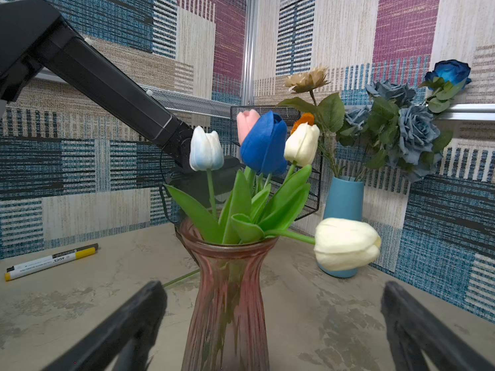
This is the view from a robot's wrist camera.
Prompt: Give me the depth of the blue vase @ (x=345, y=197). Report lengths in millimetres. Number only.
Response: 504

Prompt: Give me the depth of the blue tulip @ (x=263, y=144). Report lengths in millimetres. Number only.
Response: 160

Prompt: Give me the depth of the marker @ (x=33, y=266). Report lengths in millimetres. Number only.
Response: 454

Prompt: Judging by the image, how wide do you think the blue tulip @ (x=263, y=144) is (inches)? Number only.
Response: 1.2

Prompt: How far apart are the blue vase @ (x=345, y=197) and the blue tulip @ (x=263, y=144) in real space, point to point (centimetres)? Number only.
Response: 39.2

